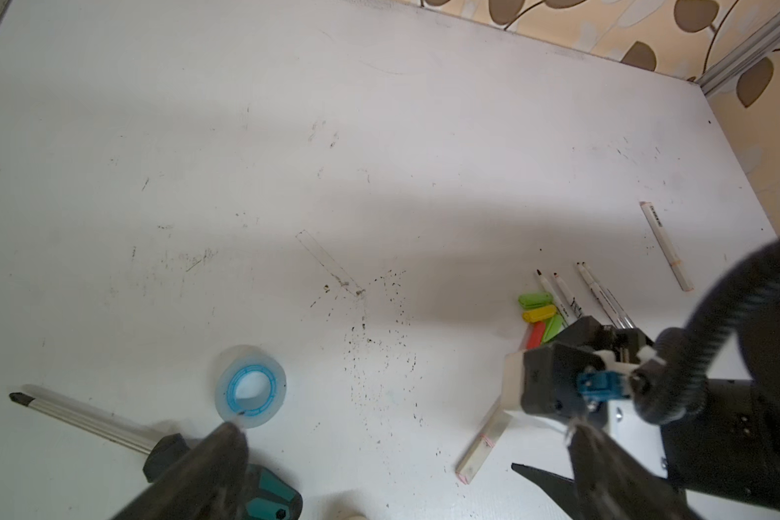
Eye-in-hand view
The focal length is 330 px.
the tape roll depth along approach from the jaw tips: 12.3 cm
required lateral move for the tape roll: Left
